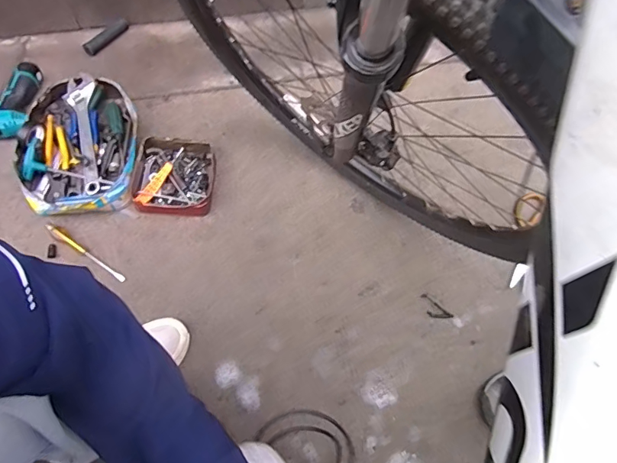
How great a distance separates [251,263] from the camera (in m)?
0.857

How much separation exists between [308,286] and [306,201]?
18.8cm

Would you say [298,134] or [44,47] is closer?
[298,134]

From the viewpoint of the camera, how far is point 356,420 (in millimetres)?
763

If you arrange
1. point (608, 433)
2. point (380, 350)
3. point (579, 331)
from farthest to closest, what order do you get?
point (380, 350)
point (608, 433)
point (579, 331)

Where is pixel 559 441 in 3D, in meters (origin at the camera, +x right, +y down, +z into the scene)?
(0.102, 0.086, 0.184)

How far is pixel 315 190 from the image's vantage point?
943mm

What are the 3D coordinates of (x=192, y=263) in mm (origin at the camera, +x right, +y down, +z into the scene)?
(-230, 64, 846)

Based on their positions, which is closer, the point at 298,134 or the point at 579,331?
the point at 579,331

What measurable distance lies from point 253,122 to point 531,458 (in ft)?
2.992

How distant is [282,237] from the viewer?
2.912 ft

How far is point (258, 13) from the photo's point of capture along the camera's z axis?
120.7 centimetres

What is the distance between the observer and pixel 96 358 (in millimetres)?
368

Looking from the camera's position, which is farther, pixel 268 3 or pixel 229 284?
pixel 268 3

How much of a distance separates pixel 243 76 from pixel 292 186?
24.7 centimetres

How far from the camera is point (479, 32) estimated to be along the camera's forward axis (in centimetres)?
30.5

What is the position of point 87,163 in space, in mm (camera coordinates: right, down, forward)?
(-442, -135, 845)

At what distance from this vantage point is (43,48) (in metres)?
1.065

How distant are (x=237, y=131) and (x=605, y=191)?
0.927m

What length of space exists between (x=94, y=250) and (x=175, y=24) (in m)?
0.684

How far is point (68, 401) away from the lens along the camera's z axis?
1.251ft

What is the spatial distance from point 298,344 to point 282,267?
0.503 ft

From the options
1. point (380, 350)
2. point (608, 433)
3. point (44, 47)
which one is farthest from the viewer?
point (44, 47)
